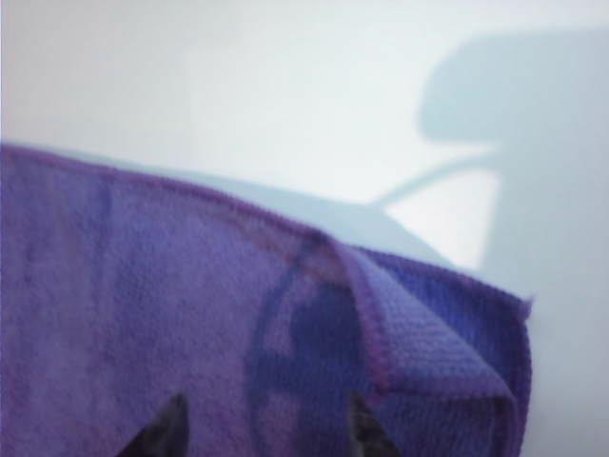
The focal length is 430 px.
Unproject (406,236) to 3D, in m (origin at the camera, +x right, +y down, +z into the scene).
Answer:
(0.031, 0.003, 0.139)

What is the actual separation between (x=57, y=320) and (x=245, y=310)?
9.7cm

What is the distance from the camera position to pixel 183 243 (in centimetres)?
16.9

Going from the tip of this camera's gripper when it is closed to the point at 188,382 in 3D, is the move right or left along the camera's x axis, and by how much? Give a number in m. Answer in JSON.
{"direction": "left", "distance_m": 0.037}

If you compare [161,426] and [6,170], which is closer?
[161,426]

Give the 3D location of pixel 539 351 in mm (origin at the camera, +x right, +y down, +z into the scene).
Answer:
(67, 36, 127)

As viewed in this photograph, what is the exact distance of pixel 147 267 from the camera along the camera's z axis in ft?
0.568

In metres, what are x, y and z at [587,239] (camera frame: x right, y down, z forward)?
(0.077, 0.003, 0.121)

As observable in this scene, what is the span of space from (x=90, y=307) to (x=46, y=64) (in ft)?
0.362

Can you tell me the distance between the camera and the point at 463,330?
13.0cm

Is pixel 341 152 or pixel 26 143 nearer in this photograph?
pixel 341 152

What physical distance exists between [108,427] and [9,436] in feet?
0.227

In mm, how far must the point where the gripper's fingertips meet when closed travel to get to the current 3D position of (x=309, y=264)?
59

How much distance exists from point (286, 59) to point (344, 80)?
2.3cm

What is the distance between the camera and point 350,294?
0.143m

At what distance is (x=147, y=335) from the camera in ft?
0.565

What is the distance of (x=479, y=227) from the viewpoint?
13.1 centimetres

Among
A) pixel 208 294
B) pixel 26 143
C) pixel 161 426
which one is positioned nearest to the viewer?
pixel 161 426

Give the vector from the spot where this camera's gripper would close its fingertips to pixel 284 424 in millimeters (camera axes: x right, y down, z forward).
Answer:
(0, 32, 56)

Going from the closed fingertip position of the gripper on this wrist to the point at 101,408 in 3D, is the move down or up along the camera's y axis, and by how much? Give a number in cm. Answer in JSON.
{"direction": "down", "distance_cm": 4.0}

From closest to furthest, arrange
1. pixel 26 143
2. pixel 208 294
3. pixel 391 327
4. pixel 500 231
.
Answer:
pixel 391 327
pixel 500 231
pixel 208 294
pixel 26 143

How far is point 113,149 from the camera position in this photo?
18.3cm

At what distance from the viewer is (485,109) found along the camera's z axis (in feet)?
0.423

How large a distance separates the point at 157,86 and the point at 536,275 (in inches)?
5.96

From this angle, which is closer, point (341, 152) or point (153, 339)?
point (341, 152)

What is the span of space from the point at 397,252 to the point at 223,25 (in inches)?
4.10

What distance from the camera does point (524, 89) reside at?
0.410 feet
